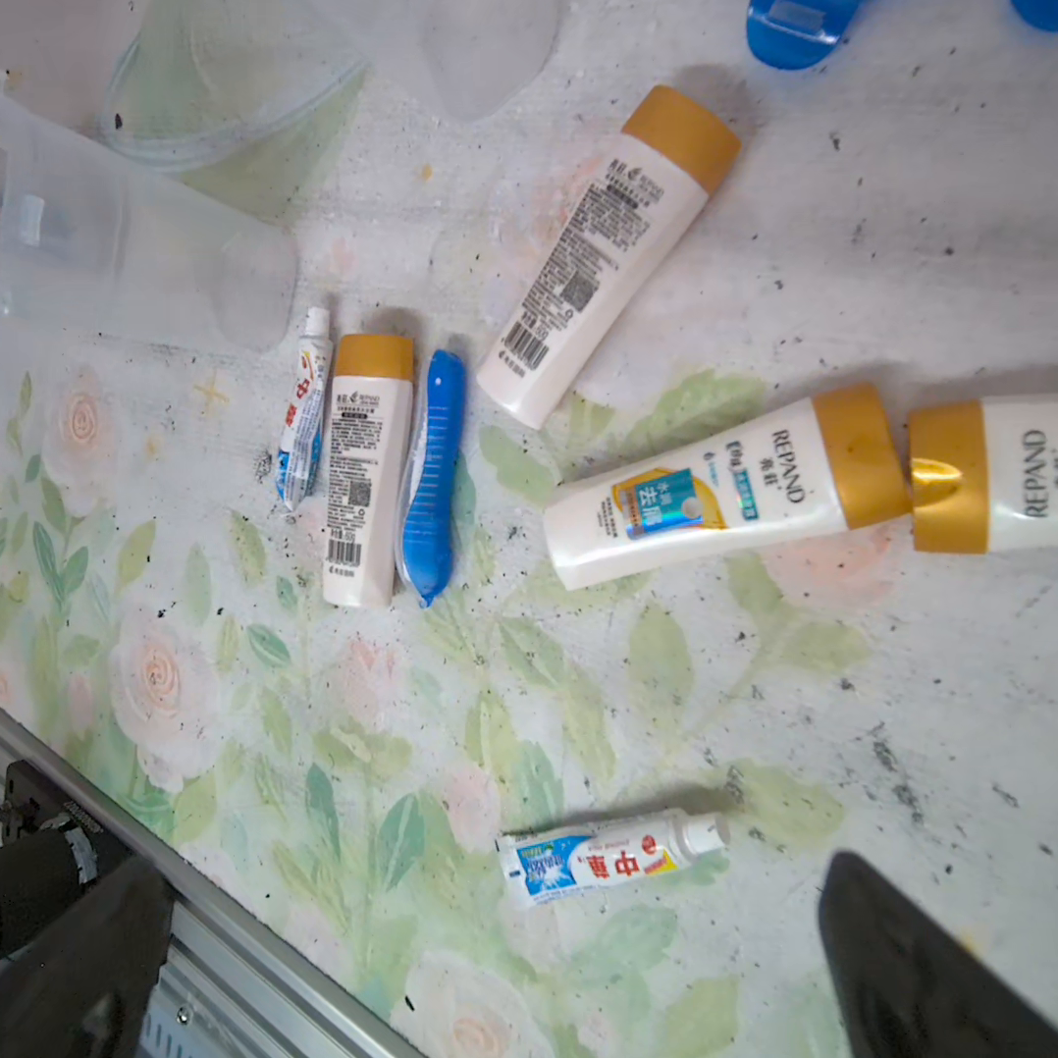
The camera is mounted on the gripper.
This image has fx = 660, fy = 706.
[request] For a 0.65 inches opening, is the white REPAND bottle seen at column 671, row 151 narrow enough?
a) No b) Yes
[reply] a
